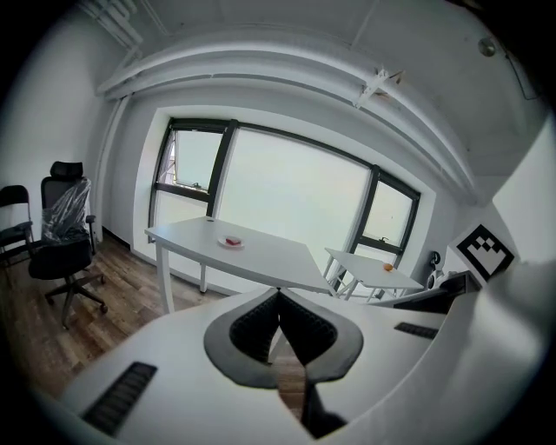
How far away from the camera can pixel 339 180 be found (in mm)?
1316

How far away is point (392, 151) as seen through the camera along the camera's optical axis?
949mm

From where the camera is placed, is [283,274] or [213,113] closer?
[283,274]

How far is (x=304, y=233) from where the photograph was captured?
4.605ft

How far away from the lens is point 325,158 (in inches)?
50.42

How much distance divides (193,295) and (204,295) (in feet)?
0.353

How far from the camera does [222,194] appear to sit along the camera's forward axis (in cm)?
134.1

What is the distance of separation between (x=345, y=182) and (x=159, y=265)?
1703mm

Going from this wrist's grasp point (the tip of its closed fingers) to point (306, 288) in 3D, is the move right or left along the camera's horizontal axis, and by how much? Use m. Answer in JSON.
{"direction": "right", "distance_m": 0.099}

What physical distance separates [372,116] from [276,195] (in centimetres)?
116.8

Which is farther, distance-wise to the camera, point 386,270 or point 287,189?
point 287,189

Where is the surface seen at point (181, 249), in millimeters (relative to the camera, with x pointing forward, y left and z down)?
(471, 406, 115)

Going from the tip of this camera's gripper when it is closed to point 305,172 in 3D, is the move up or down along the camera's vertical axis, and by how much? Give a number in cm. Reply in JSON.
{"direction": "up", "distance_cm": 57.5}

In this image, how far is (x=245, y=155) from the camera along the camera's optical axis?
127.6cm

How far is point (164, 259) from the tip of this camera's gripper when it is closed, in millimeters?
739

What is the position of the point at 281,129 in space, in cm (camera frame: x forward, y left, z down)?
(117.0, -2.9, -95.1)

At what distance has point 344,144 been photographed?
1084 millimetres

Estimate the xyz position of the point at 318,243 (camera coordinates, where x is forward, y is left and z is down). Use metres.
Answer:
(1.423, -0.450, 0.240)

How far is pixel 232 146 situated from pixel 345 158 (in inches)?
48.13

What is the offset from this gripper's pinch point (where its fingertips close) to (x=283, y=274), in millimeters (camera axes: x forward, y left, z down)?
(396, -14, 155)

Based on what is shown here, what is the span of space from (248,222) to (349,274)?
1346 mm

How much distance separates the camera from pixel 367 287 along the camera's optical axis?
1.946 ft

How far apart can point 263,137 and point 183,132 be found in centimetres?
108.7

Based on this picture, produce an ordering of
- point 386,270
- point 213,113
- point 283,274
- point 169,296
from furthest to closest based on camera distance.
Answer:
point 213,113
point 386,270
point 169,296
point 283,274

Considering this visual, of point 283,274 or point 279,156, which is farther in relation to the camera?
point 279,156

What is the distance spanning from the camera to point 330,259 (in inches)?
40.05

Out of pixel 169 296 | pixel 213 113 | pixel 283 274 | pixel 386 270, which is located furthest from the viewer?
pixel 213 113
